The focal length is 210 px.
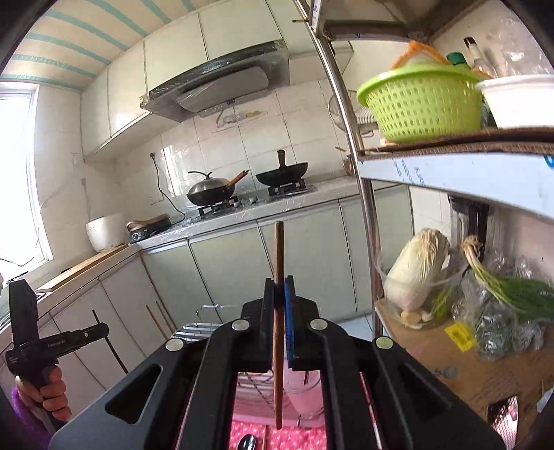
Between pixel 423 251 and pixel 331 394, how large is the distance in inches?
18.29

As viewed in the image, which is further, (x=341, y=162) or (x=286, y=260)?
(x=341, y=162)

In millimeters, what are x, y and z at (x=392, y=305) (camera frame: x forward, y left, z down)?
(450, -283, 189)

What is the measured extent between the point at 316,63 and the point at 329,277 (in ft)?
4.110

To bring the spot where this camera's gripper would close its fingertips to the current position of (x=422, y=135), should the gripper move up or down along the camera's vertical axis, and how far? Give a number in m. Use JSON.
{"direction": "up", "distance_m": 0.144}

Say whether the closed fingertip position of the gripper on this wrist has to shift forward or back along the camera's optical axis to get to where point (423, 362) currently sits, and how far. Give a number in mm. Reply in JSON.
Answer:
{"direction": "forward", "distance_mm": 155}

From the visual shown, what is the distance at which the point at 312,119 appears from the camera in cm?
135.5

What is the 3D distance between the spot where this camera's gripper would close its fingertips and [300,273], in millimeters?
949

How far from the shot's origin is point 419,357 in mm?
301

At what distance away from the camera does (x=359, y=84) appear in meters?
1.014

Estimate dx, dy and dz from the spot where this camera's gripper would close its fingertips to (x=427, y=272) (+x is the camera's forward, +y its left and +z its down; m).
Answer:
(0.240, -0.317, 0.058)

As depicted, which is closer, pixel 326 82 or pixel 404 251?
pixel 404 251

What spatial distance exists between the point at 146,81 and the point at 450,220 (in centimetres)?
171.1

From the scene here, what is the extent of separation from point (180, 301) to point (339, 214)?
104.0cm

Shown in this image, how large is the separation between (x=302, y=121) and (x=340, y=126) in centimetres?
100.4

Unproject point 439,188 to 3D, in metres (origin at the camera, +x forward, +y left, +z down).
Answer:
(0.182, -0.178, -0.045)

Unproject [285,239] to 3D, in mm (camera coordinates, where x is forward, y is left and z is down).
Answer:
(1009, -35, 48)

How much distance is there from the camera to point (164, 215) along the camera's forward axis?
1244 mm

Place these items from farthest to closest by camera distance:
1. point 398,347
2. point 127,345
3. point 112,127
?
point 112,127 → point 127,345 → point 398,347

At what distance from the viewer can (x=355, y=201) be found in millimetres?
940

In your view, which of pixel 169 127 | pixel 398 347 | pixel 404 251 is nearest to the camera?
pixel 398 347

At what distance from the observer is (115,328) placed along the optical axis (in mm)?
733

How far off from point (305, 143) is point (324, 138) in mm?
141

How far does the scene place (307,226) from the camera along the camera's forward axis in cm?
98.7

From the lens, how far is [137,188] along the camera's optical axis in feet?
5.099

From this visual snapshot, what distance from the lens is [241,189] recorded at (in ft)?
4.982
